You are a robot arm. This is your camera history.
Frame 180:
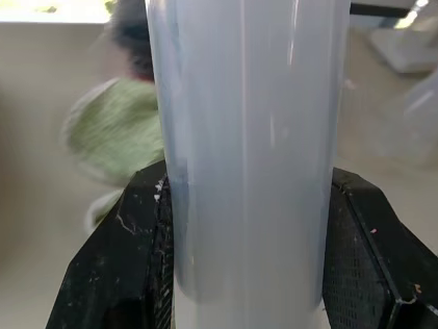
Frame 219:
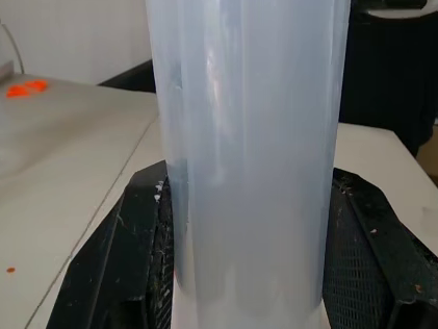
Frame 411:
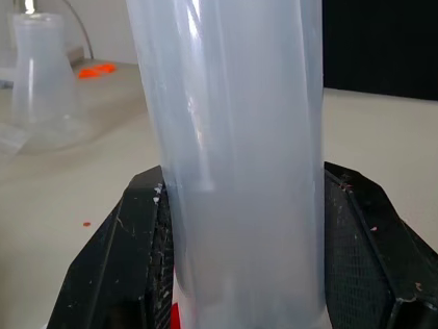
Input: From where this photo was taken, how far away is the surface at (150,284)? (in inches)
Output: The camera is 2.5 in from the surface at (150,284).
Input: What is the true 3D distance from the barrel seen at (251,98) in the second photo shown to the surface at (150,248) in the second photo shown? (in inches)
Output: Roughly 1.2 in.
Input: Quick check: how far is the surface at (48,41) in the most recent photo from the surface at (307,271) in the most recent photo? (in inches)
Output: About 16.1 in apart.
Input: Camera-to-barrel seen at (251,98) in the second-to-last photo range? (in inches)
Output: The barrel seen at (251,98) in the second-to-last photo sits about 2.7 in away.
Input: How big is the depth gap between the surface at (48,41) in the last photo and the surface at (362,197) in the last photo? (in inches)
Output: Around 13.3 in deeper.
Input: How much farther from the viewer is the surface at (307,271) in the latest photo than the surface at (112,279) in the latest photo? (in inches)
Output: by 0.8 in
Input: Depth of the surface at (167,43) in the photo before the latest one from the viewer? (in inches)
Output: 2.8 in from the camera.
